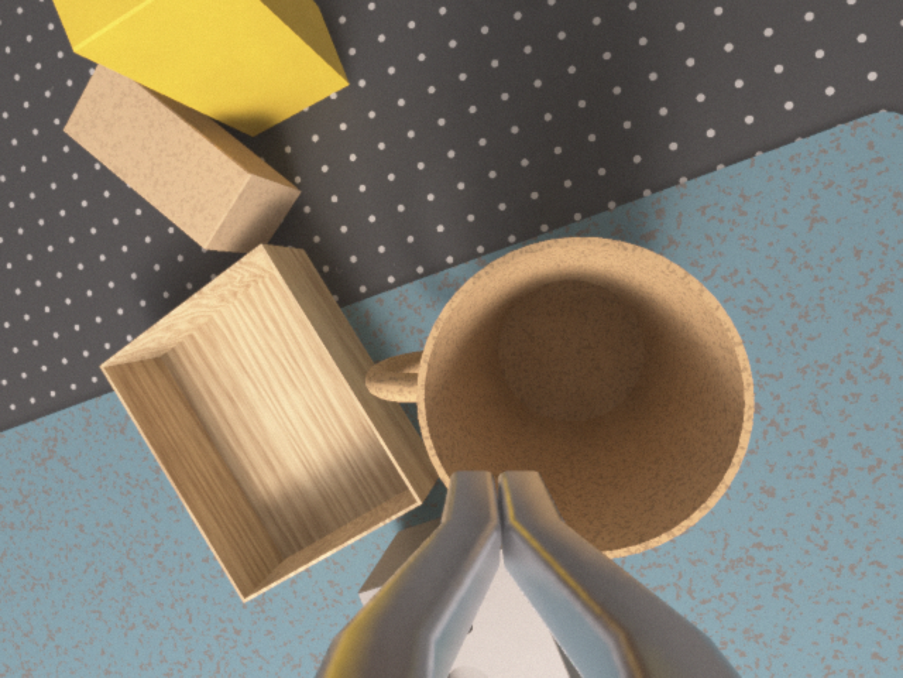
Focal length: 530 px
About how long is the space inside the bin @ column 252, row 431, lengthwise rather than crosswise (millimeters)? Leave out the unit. 141
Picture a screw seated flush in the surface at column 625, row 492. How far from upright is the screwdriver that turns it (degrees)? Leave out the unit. 86
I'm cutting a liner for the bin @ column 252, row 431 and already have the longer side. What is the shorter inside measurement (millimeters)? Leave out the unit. 110
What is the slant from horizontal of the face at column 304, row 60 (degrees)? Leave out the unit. 90
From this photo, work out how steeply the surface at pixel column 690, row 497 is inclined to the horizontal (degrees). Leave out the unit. 87
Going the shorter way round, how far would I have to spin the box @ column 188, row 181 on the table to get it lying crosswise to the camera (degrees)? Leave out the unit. 38
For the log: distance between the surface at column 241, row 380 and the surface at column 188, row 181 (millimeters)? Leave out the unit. 113
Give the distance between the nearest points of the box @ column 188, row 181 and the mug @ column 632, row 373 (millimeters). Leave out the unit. 105
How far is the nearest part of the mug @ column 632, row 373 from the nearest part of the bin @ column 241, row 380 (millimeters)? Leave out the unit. 27
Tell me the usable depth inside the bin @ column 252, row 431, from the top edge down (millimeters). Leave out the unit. 41
